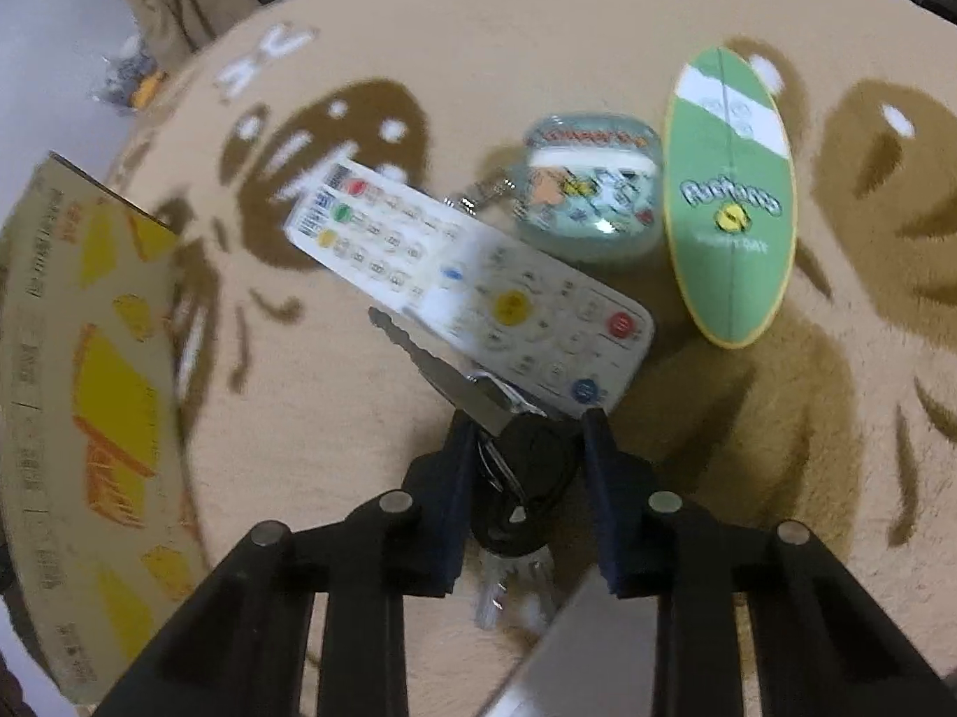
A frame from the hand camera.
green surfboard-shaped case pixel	(732, 203)
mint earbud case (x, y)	(590, 195)
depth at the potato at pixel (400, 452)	not in frame
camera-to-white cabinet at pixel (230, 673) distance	white cabinet not found
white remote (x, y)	(475, 280)
